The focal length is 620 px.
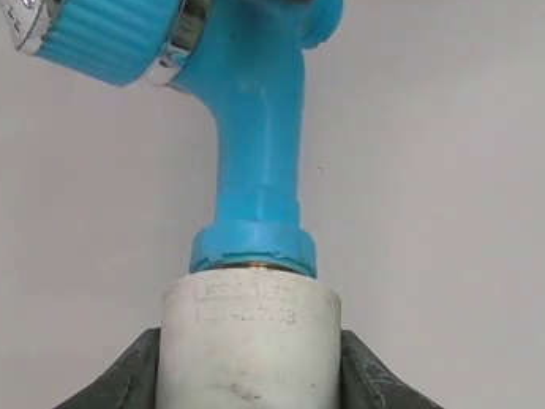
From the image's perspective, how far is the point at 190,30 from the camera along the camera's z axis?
0.446 feet

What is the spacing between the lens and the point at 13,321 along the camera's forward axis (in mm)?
538

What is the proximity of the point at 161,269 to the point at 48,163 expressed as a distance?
0.633 feet

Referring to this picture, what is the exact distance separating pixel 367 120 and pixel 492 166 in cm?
9.3

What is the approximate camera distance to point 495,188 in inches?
14.69

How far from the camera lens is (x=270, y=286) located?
111 millimetres

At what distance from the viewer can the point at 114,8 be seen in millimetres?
126

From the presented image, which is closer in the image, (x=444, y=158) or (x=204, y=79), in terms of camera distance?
(x=204, y=79)

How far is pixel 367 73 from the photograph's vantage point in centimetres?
44.7

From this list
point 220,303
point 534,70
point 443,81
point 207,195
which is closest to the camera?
point 220,303

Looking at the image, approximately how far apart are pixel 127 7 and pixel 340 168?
31.3 centimetres

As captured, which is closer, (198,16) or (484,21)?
(198,16)

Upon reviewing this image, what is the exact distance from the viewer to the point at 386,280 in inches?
15.17

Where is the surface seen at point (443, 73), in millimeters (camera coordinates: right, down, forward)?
(112, -85, 418)

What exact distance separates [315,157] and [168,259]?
0.139m

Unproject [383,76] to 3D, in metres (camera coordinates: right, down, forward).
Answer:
(0.076, -0.088, 0.440)

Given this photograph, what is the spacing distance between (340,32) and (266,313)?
15.54 inches

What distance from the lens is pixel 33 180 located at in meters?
0.591

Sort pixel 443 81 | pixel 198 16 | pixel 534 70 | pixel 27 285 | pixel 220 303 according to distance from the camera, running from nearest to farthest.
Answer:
1. pixel 220 303
2. pixel 198 16
3. pixel 534 70
4. pixel 443 81
5. pixel 27 285

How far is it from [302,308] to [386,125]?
32.9cm

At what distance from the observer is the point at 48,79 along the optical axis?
636mm

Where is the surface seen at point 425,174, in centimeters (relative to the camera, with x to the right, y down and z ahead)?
(9.7, -1.8, 39.8)
